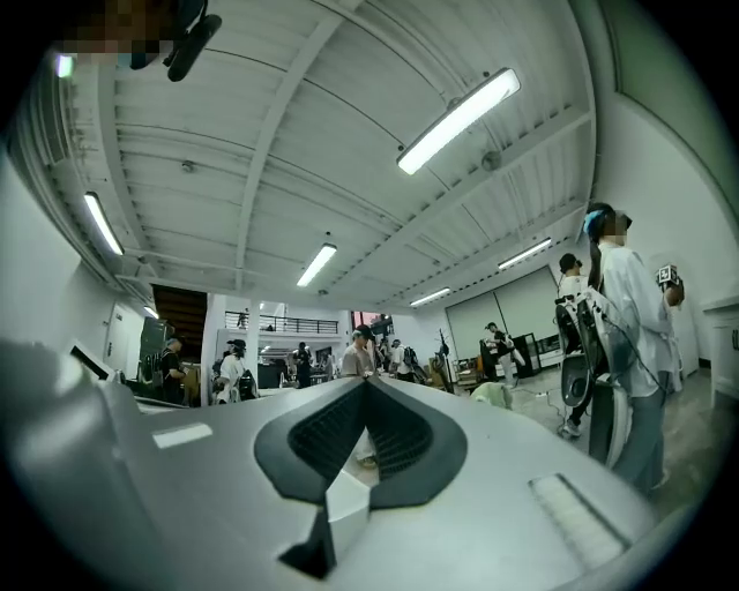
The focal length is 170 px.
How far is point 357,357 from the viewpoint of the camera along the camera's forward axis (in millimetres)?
1833

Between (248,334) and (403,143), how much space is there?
3763 mm

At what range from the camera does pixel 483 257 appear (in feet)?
10.102

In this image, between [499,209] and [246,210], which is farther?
[499,209]

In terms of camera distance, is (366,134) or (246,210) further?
(246,210)

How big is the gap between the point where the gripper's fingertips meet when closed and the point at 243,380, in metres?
2.623

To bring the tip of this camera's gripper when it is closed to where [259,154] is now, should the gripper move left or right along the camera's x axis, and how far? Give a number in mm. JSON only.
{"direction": "left", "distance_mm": 871}

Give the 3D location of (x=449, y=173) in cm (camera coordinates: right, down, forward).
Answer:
(89.7, -128.9, 159.7)

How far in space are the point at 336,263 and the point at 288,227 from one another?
1.125 meters

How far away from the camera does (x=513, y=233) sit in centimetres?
259.6

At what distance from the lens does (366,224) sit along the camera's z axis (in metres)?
2.246

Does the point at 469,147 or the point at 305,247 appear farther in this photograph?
the point at 305,247

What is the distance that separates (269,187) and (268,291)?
2540mm

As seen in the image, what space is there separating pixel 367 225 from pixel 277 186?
1.205 metres

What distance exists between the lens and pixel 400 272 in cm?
363.3

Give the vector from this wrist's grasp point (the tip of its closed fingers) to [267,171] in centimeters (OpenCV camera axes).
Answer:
(-96.0, -121.2, 124.7)

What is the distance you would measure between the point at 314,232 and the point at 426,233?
1651mm

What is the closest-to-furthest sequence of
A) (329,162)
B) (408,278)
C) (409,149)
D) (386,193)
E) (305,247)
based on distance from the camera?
(409,149)
(329,162)
(386,193)
(305,247)
(408,278)

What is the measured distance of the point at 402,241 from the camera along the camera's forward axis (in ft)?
7.774

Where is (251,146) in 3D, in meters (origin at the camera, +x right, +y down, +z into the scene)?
(-1.014, -1.268, 1.084)

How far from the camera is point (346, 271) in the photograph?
3.355 meters

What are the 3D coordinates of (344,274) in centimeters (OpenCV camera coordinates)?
(-45.5, -34.3, 342.2)

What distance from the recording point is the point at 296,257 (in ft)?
8.917

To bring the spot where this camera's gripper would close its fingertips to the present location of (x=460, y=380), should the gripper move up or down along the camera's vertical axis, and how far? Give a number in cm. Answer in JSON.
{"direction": "down", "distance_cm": 248.7}

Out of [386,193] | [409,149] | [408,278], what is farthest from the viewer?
[408,278]

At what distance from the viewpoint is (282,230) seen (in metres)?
2.112

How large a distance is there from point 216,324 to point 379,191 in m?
4.543
